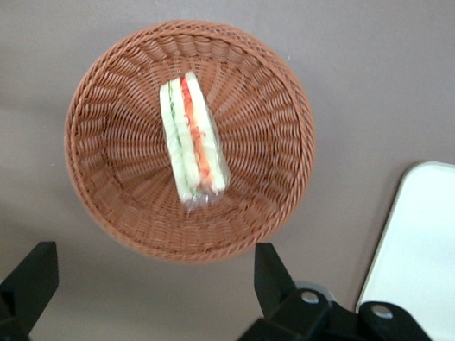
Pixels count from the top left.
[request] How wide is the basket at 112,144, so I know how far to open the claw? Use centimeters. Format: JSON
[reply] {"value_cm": 28.9}
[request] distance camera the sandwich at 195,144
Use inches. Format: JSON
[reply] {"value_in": 13.5}
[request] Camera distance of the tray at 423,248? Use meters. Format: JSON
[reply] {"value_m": 0.464}
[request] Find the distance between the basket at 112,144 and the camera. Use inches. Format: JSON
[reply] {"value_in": 17.3}
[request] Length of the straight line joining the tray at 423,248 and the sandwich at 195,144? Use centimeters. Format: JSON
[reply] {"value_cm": 37.5}
